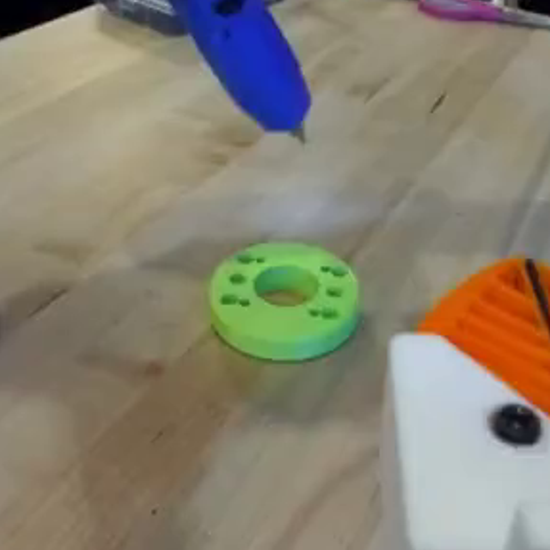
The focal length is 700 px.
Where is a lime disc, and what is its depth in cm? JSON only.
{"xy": [284, 288], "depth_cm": 42.9}
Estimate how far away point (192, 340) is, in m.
0.393
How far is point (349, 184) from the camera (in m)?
0.543
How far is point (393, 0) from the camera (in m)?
0.913
